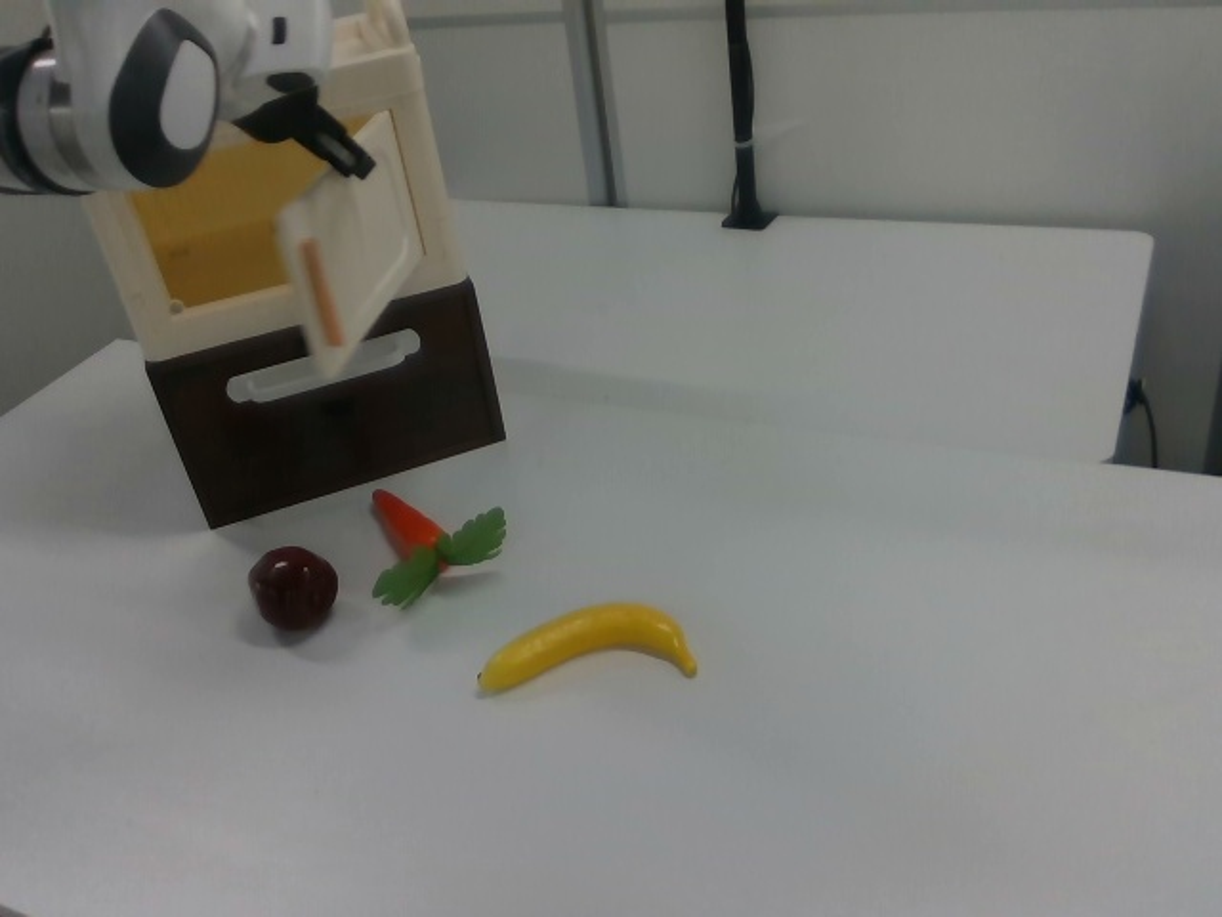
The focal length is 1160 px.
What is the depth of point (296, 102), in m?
0.90
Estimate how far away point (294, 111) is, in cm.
90.8
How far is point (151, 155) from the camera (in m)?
0.76
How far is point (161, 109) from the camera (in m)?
0.74
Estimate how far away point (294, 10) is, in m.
0.84
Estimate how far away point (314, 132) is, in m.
0.94
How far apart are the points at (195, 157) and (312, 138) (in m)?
0.17
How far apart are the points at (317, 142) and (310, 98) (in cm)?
4.0
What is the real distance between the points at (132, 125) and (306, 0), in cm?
18.3
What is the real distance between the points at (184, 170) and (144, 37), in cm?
8.6
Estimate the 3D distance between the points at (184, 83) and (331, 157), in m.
0.24
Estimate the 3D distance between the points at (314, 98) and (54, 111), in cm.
22.3
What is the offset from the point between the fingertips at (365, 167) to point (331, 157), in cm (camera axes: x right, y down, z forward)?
-1.7, 0.7, -6.1
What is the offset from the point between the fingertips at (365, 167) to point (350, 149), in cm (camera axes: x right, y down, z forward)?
1.0, 1.2, -10.5
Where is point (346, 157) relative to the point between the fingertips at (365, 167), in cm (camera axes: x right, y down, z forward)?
0.7, 1.9, -10.6
